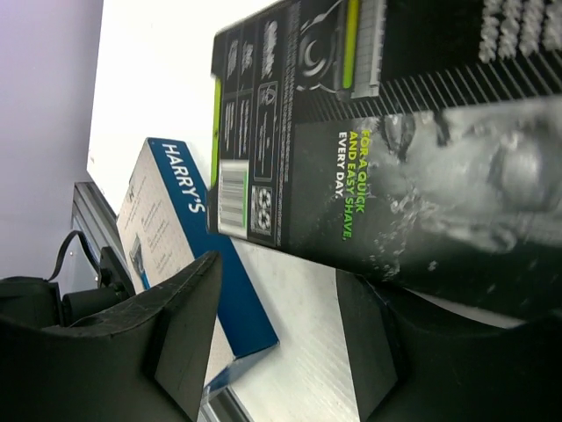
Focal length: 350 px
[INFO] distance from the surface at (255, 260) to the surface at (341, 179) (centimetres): 13.5
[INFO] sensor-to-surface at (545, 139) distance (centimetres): 7.1
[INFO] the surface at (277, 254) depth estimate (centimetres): 21.6
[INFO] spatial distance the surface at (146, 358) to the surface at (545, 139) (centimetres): 9.4
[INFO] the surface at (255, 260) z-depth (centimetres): 23.2
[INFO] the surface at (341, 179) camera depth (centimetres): 10.9
